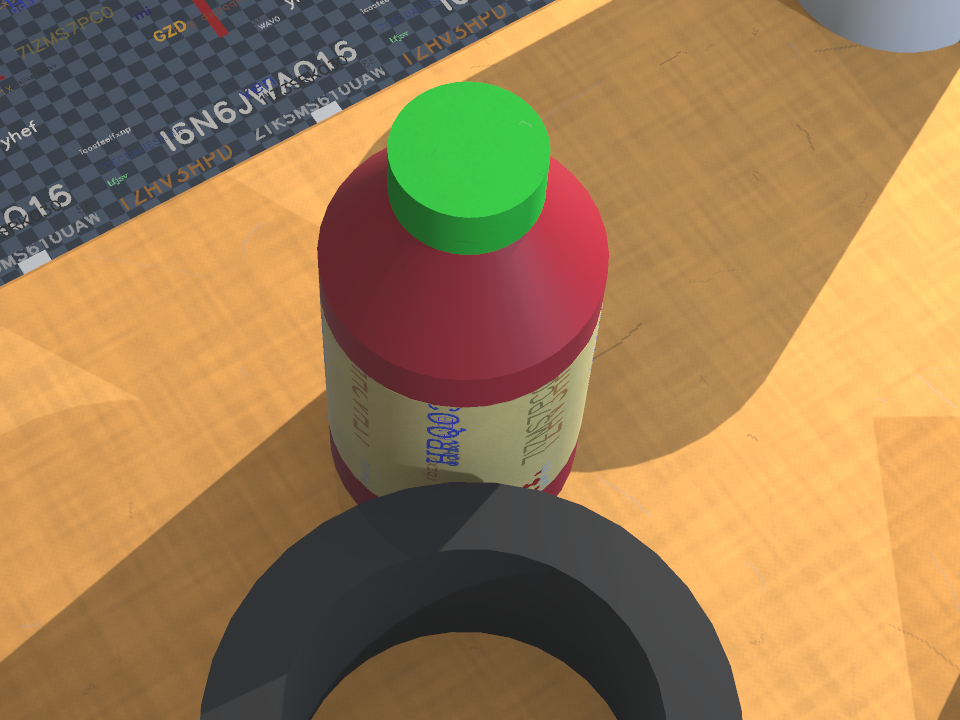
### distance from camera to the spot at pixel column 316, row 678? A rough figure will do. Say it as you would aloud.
four hundred twenty-eight millimetres

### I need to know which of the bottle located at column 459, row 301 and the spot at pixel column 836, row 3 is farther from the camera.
the spot at pixel column 836, row 3

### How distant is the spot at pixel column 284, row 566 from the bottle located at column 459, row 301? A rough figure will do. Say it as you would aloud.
sixty-eight millimetres

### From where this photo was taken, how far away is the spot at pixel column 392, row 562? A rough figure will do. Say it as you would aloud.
four hundred nine millimetres

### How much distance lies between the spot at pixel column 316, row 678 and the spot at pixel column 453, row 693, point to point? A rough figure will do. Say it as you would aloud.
thirty-five millimetres

